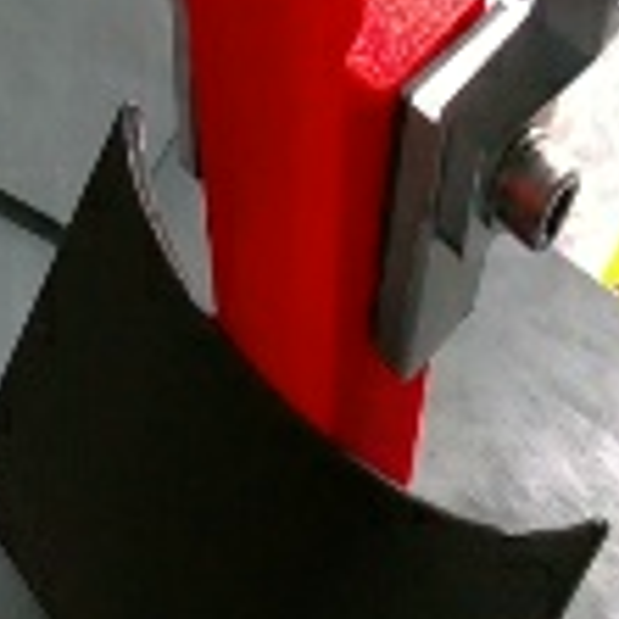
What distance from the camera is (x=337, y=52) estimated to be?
0.126m

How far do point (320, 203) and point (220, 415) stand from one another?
0.143ft

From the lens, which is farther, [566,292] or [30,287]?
[566,292]

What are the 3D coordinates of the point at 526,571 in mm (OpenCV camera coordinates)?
(33, 30, 132)

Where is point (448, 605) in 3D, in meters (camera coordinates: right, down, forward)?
(0.022, 0.035, 0.137)

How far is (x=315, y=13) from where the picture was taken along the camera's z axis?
126 millimetres

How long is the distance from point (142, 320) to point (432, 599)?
7.4 centimetres

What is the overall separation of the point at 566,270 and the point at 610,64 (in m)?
0.161

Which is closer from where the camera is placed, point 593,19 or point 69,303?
point 593,19

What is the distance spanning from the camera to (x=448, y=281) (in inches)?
4.94

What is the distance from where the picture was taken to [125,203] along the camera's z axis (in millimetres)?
186

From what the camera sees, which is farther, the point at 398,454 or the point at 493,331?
the point at 493,331

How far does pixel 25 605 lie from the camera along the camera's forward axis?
0.170 m

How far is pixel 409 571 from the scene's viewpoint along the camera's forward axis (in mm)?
141

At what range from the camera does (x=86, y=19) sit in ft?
1.643

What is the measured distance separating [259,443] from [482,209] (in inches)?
2.43

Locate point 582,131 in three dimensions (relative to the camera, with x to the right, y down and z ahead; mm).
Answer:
(187, -91, 618)

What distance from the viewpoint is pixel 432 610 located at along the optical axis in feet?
0.454

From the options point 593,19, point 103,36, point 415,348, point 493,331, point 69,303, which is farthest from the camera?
point 103,36

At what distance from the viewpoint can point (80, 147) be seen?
481 mm

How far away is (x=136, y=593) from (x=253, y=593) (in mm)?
27

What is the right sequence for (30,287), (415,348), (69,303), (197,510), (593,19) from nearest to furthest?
(593,19) → (415,348) → (197,510) → (69,303) → (30,287)
